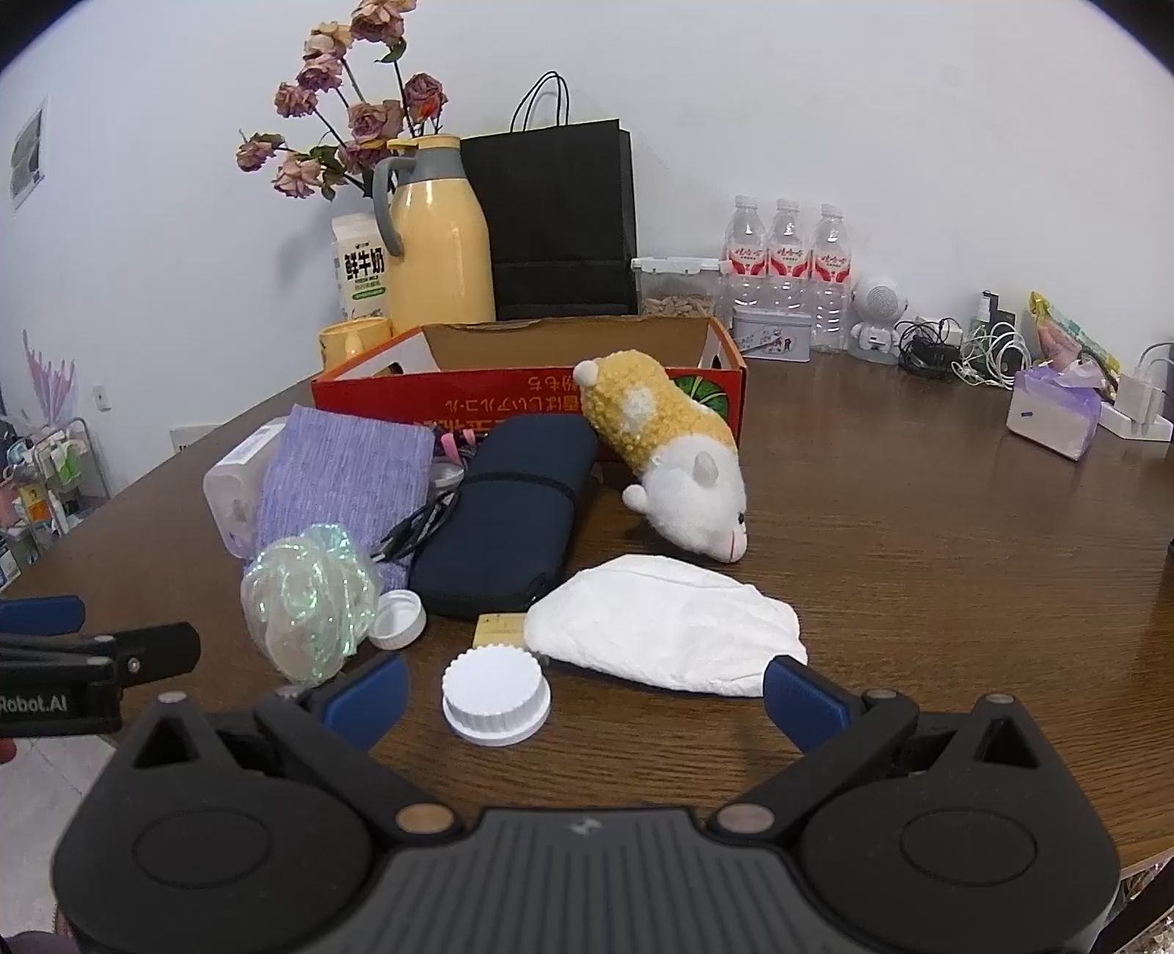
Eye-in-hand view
Turn the image upside down: which of the plush toy or the white lid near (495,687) would now appear higher?
[a] the white lid
[b] the plush toy
Answer:
a
To close the gap between the white lid and the plush toy by moving only the plush toy, which way should the arm slide it in the image, left or right?
[a] left
[b] right
Answer:
a
Sliding the plush toy straight sideways in the image until it meets the white lid, which direction would it travel: right or left?
[a] left
[b] right
Answer:
a
In a camera frame with z pointing forward, is the z-offset from the white lid to the plush toy positive or negative?
[a] positive
[b] negative
Answer:
a
In a depth map coloured red for near and blue for far, would the plush toy be redder than the white lid?
[a] yes
[b] no
Answer:
b
